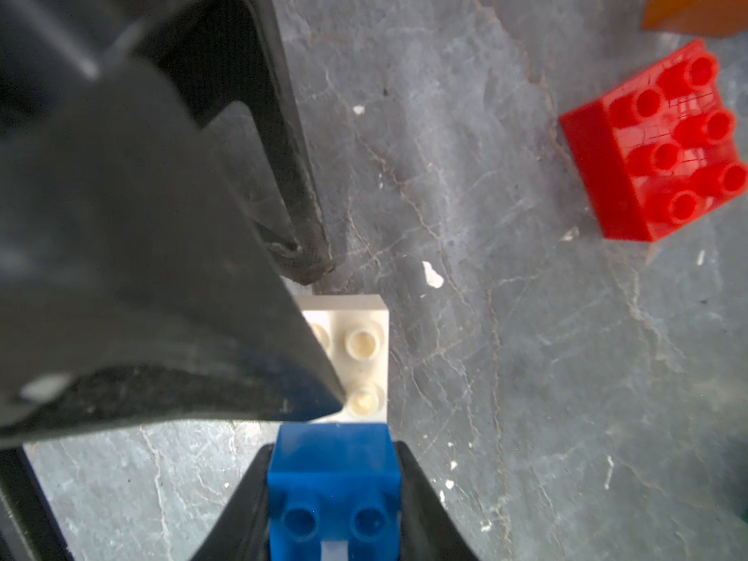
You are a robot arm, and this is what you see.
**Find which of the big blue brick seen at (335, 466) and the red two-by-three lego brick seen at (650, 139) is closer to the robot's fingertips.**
It would be the big blue brick.

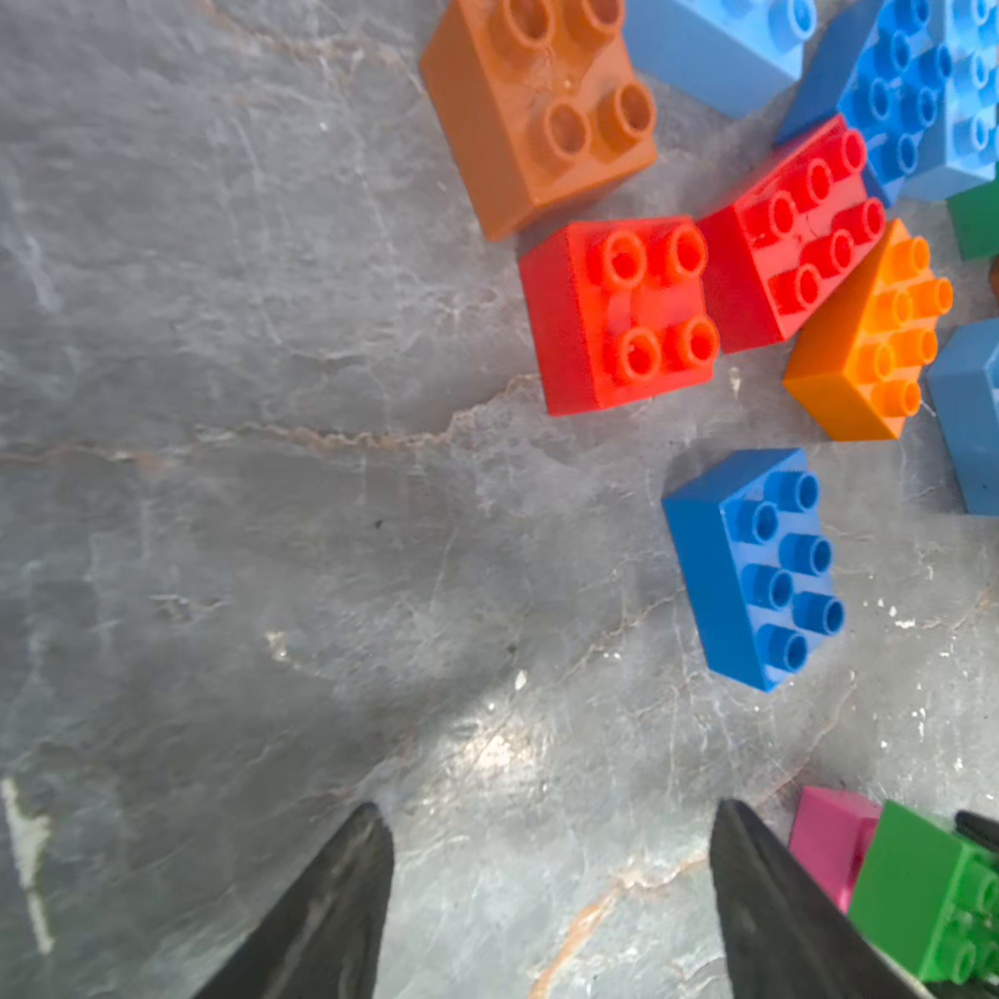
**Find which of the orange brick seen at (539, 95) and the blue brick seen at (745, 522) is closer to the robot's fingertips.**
It would be the blue brick.

